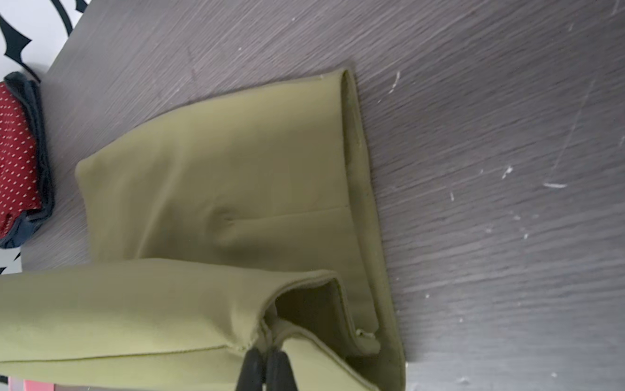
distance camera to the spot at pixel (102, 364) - 15.9 cm.
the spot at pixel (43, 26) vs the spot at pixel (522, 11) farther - The spot at pixel (43, 26).
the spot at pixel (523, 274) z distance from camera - 16.2 cm.
